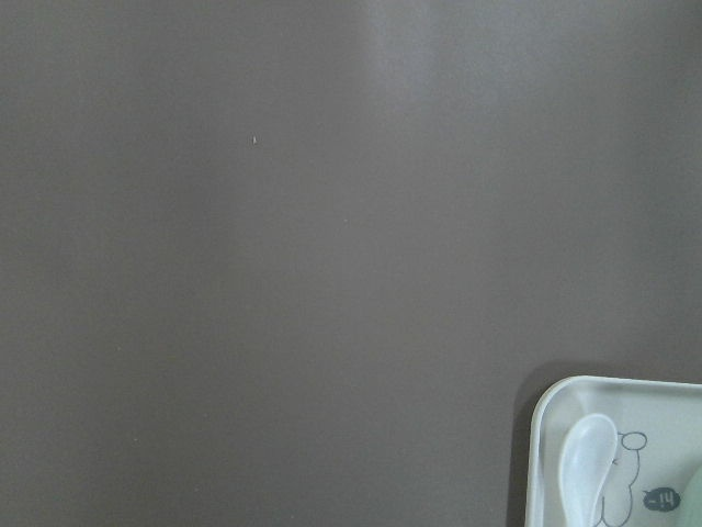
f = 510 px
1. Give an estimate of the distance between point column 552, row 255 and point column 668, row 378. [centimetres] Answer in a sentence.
distance from point column 552, row 255 to point column 668, row 378 is roughly 11.9cm
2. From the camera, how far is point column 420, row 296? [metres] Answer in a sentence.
The camera sees point column 420, row 296 at a depth of 0.318m.
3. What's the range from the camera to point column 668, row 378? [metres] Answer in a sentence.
Seen from the camera, point column 668, row 378 lies at a depth of 0.347m.
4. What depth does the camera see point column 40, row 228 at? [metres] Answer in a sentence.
The camera is separated from point column 40, row 228 by 0.281m.
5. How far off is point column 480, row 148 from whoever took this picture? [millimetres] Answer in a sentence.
The range from the camera to point column 480, row 148 is 332mm.
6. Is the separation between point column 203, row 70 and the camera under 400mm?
Yes
